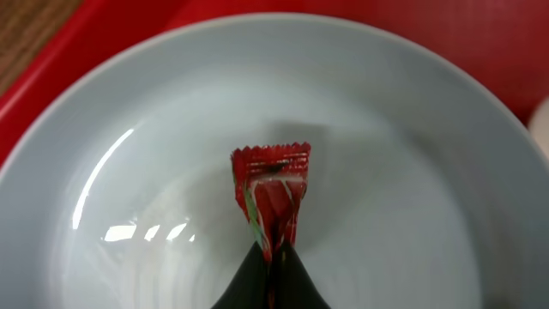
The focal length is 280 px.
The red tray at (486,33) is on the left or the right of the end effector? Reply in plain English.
To grasp the red tray at (486,33), the jaws have to slide right.
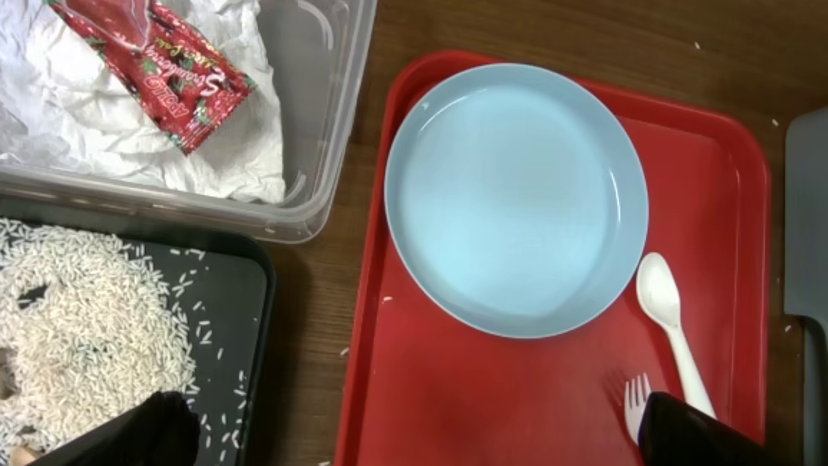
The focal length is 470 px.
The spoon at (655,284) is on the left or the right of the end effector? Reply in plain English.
To grasp the spoon at (655,284), the jaws have to slide right.
